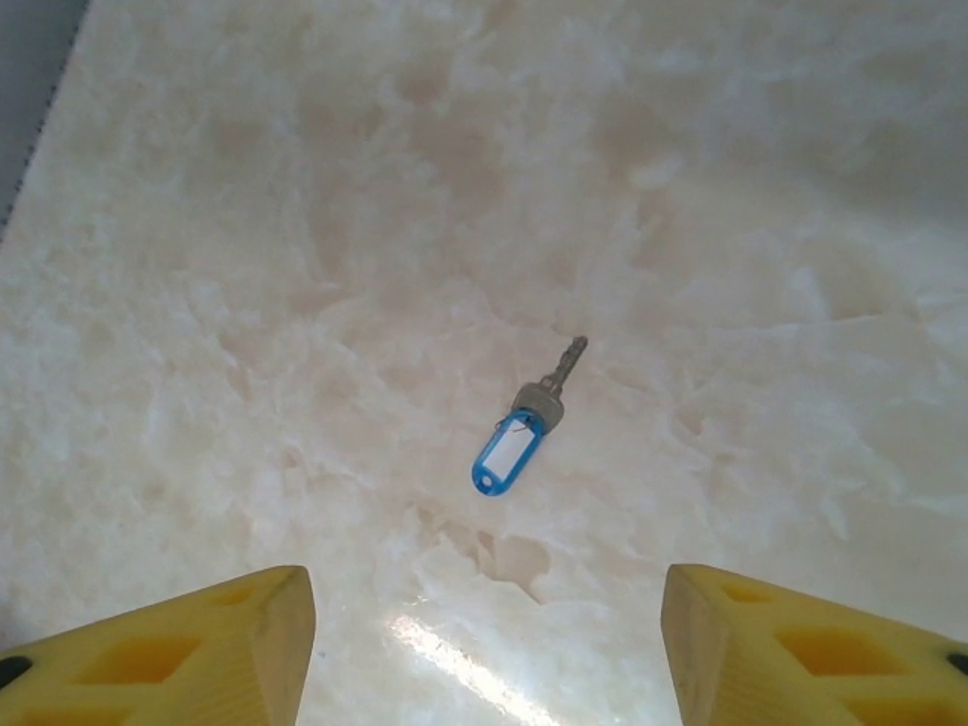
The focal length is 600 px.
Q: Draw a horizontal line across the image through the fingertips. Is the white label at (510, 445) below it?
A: No.
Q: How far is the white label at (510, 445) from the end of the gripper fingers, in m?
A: Distance is 0.207 m.
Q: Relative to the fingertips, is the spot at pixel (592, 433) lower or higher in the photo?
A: In the photo, the spot at pixel (592, 433) appears higher than the fingertips.
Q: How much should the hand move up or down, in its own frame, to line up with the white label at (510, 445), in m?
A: You'd move 0.092 m down.
